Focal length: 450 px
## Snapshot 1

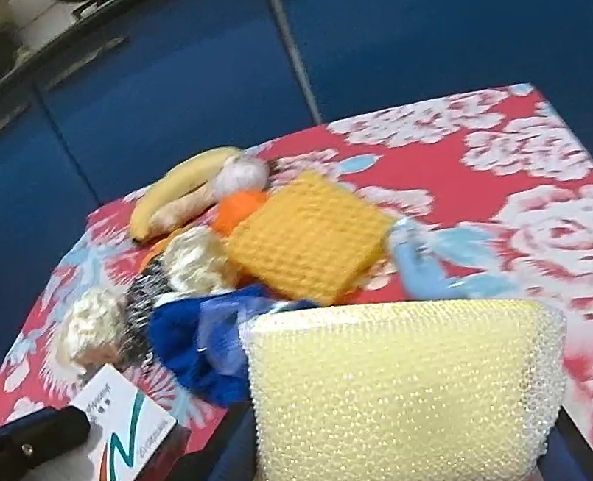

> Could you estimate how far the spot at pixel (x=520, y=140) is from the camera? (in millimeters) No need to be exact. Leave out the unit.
331
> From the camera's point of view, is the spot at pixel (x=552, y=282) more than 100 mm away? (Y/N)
Y
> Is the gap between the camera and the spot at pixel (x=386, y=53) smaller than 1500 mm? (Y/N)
Y
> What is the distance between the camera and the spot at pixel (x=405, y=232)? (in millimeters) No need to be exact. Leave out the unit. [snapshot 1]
257
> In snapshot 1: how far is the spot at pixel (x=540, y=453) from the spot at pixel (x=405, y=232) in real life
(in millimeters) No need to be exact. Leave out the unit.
179
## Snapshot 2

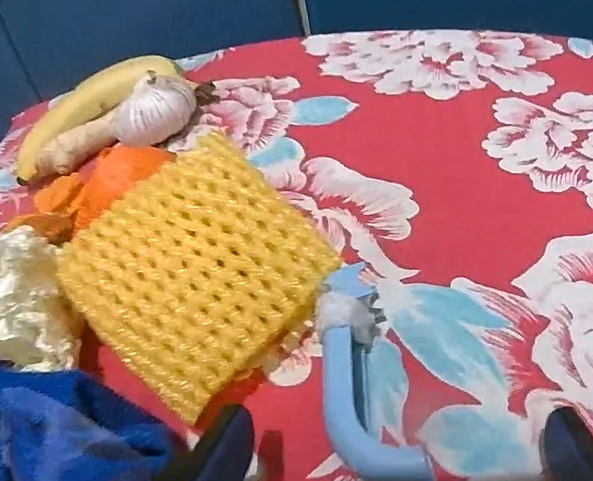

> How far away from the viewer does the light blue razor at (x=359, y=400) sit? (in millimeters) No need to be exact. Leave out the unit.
128
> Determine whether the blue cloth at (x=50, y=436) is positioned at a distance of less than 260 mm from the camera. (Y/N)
Y
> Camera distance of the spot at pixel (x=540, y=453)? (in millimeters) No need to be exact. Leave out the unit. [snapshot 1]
87
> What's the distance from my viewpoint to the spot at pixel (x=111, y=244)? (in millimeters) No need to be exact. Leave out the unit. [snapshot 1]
480
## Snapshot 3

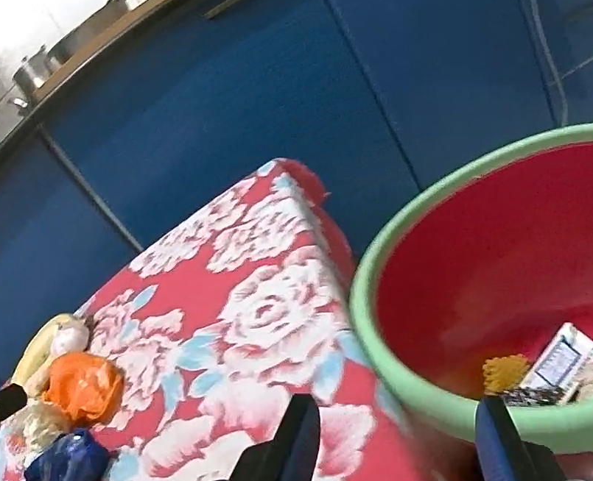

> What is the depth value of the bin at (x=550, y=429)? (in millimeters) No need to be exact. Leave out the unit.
154
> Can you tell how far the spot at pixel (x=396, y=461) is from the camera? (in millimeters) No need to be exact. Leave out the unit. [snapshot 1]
93
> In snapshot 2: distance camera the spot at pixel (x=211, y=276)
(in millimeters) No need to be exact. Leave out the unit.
147
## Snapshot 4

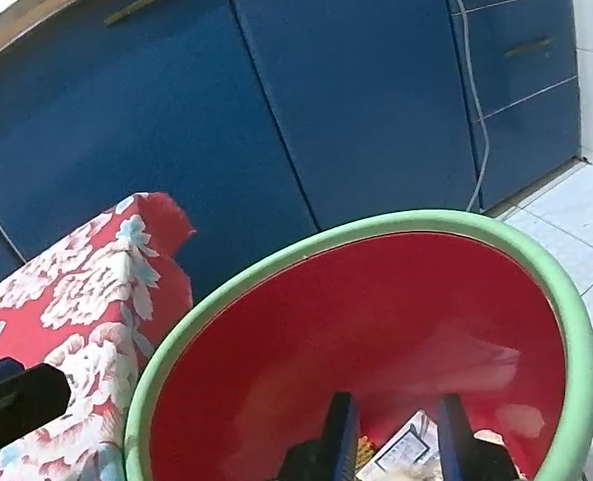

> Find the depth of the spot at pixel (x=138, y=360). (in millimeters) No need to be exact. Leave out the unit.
286
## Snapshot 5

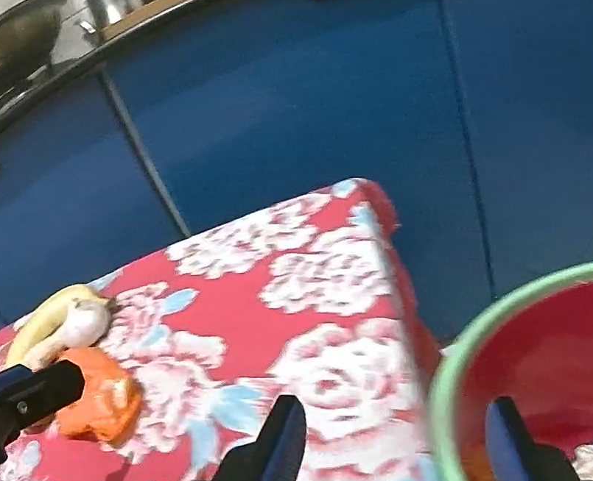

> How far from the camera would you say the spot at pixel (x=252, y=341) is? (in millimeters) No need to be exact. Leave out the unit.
318
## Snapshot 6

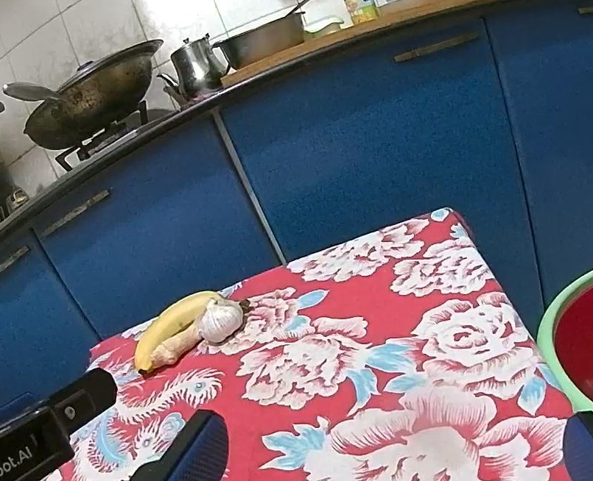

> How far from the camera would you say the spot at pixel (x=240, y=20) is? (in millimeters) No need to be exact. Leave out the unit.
1090
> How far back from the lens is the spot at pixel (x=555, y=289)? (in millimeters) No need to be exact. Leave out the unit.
859
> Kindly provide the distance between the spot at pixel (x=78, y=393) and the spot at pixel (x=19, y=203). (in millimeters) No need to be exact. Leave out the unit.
778
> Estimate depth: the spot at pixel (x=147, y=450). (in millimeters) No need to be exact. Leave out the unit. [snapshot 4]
217
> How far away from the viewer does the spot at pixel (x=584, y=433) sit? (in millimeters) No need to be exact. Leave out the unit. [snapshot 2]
82
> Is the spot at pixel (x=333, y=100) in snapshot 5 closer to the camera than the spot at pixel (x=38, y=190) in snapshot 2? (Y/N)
N
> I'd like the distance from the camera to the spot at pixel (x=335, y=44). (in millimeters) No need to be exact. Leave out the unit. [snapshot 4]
691
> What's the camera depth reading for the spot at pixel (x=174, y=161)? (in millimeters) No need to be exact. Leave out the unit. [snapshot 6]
706
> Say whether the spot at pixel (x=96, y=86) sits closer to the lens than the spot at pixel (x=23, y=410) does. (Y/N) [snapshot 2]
N
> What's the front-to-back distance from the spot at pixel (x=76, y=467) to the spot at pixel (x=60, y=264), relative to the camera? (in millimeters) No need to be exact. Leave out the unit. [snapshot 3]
415
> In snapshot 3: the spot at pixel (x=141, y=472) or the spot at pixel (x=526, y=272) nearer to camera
spot at pixel (x=141, y=472)
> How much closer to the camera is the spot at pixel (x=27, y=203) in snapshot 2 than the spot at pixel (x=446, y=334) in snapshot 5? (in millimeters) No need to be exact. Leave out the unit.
587
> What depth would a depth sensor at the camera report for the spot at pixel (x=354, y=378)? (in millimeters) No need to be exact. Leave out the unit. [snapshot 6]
350
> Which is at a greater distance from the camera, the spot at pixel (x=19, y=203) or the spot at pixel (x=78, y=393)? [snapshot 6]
spot at pixel (x=19, y=203)
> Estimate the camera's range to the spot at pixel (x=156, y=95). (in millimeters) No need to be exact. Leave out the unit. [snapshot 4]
624
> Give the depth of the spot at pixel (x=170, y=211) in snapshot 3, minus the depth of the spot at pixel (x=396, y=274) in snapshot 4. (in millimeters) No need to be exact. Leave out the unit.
404
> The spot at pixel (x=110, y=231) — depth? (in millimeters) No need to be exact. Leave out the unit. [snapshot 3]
684
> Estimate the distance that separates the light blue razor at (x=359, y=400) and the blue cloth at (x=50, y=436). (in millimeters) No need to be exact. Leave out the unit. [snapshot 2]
98
